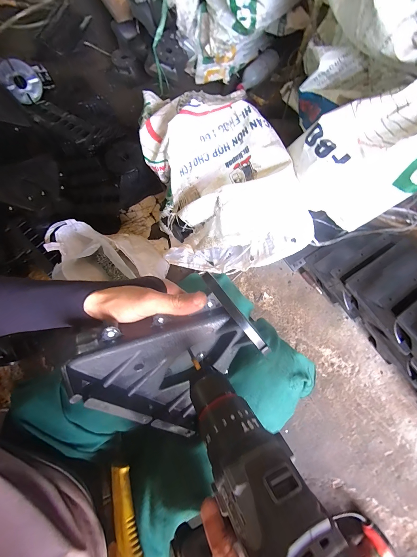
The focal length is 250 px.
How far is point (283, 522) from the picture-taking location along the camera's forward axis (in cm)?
13.7

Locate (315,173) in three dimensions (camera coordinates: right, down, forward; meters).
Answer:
(0.277, -0.270, 0.638)

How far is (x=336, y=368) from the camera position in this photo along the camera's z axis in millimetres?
779

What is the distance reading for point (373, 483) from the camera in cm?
69.9

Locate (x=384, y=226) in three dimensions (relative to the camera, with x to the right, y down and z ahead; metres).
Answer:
(0.566, -0.166, 0.796)

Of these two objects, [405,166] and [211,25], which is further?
[211,25]

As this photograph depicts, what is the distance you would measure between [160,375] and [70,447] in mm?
229

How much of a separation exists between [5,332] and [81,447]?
214 millimetres

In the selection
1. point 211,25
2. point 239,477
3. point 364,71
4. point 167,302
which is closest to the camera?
point 239,477

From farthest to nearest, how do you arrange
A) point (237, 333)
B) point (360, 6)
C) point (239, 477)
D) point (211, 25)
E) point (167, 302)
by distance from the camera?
point (211, 25) → point (360, 6) → point (237, 333) → point (167, 302) → point (239, 477)

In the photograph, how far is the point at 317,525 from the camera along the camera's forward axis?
0.14 metres

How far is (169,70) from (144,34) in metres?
0.21

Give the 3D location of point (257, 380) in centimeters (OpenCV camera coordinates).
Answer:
(6.5, 13.5, 32.8)

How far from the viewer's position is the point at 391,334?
653 mm

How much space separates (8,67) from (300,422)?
1450 millimetres

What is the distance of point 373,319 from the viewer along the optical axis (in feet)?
2.27

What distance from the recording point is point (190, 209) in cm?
71.5

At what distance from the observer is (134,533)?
325 millimetres

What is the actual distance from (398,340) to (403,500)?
0.46 meters

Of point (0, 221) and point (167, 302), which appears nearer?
point (167, 302)

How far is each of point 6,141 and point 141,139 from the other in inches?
14.89

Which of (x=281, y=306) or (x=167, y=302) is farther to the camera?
(x=281, y=306)

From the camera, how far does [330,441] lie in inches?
28.63
